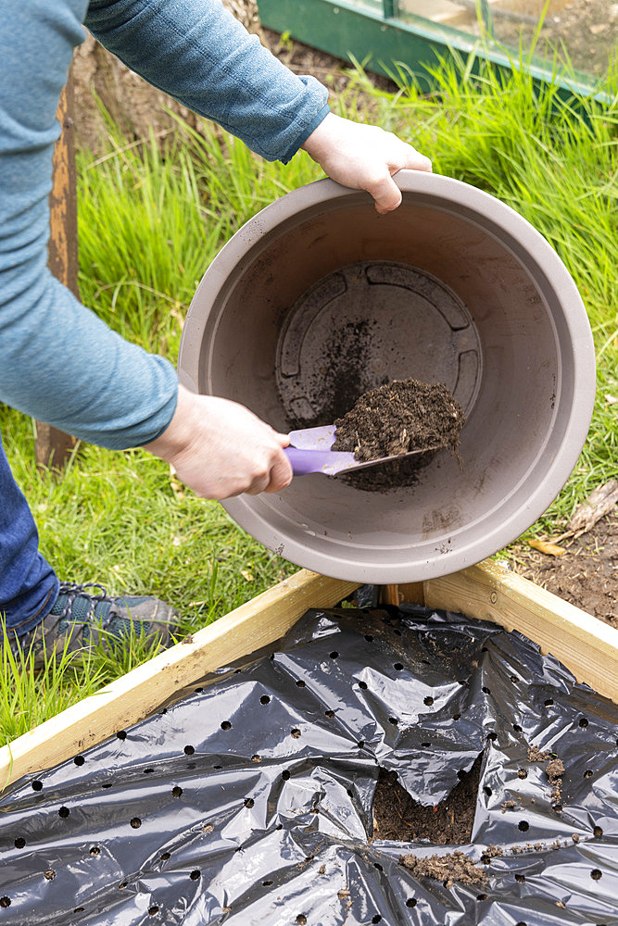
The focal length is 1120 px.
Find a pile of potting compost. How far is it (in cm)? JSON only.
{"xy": [400, 420], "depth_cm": 110.1}
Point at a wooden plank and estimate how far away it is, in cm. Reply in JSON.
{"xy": [62, 258], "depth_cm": 148.7}
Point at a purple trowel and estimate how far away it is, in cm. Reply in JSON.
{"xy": [325, 457], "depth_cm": 107.1}
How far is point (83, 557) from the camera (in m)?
1.361
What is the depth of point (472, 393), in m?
1.231
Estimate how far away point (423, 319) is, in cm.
125.3
